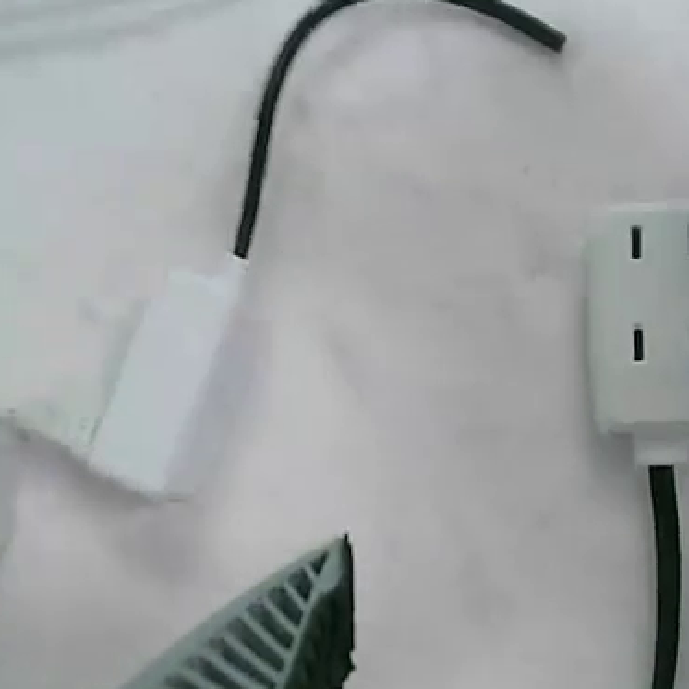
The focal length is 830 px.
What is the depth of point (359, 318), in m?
0.207
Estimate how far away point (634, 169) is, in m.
0.199
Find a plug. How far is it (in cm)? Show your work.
Position in the image: (656, 309)
Edge pixels: (654, 205), (660, 464)
Span in the image = sqrt((660 - 654)^2 + (464 - 205)^2) = 259 px
Physical span: about 5.9 cm
Distance = focal length * physical span / span in the image = 830 * 5.9 / 259 = 18.9 cm
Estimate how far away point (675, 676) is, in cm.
18.6
